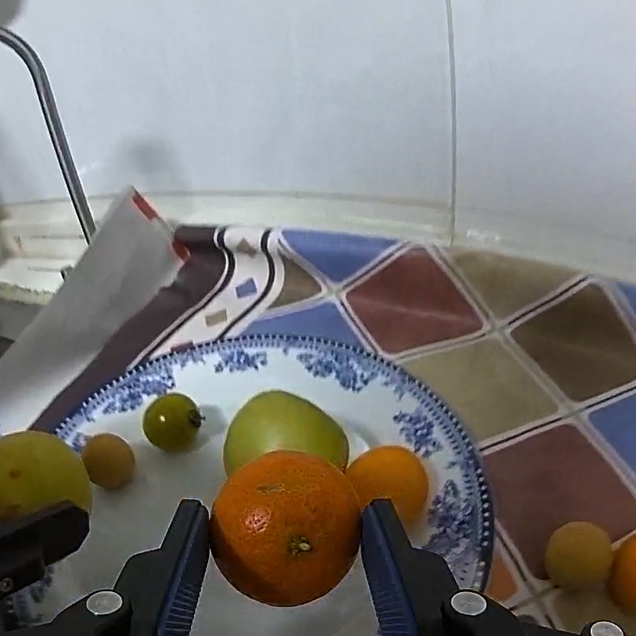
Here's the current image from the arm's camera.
1. After spinning the image half a turn, is the small green tomato near <171, 421> on the left-hand side?
no
2. From the camera's view, which of the two is not the rightmost: the green apple or the small yellow-brown fruit near <108, 460>?
the small yellow-brown fruit
3. For someone opposite the camera, to bring the small green tomato near <171, 421> closer to the green apple, should I say move it to your left or right?
left
4. Sweeping the small yellow-brown fruit near <108, 460> away from the small orange fruit near <388, 482> means moving it which way in the image, right or left?
left
